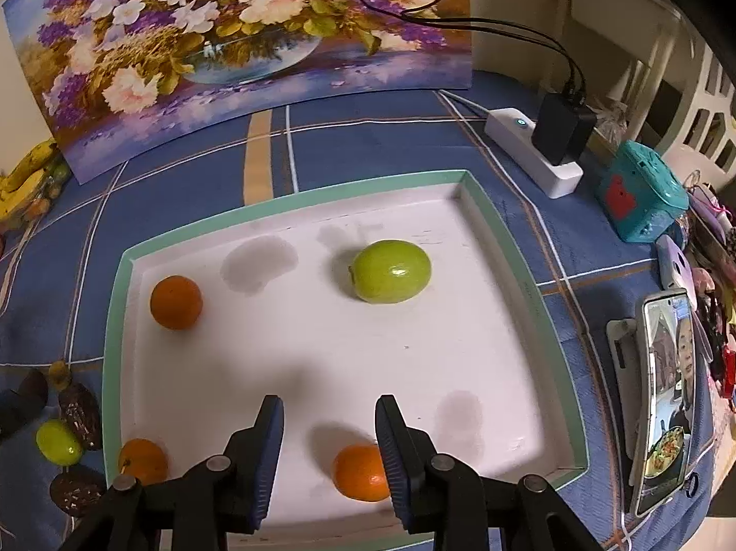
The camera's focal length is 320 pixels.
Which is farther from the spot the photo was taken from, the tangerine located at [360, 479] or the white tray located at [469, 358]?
white tray
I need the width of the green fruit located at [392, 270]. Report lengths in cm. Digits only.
5
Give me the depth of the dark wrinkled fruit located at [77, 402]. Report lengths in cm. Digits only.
18
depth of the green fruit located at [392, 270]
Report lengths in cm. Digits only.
18
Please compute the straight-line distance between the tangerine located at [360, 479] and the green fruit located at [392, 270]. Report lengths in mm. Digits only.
114
